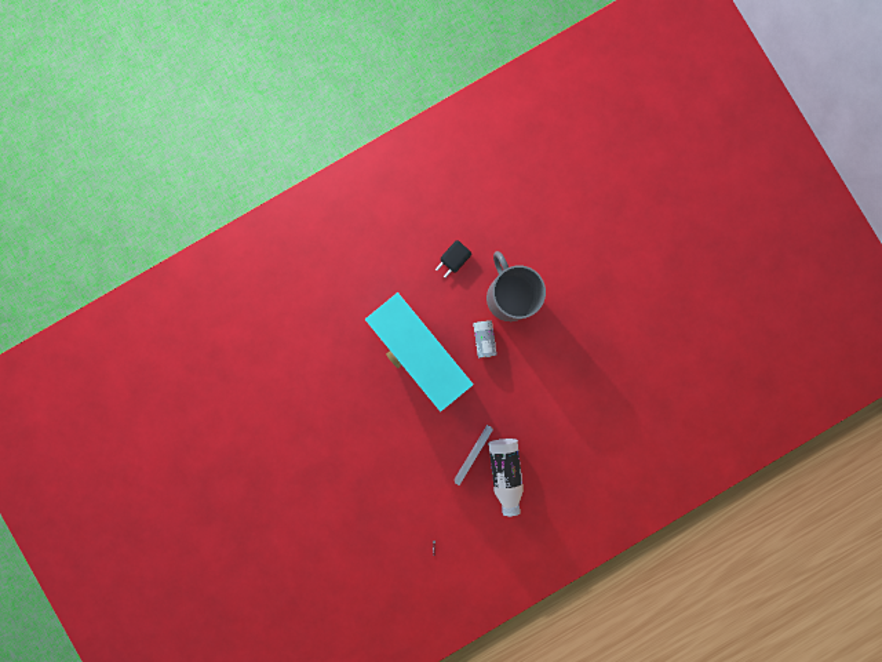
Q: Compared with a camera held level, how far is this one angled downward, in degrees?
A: 88°.
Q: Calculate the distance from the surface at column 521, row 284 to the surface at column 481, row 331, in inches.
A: 4.5 inches.
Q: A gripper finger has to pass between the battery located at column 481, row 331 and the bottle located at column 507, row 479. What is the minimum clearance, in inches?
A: 5.8 inches.
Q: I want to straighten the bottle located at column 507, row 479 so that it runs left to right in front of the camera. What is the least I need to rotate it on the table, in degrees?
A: 83°.
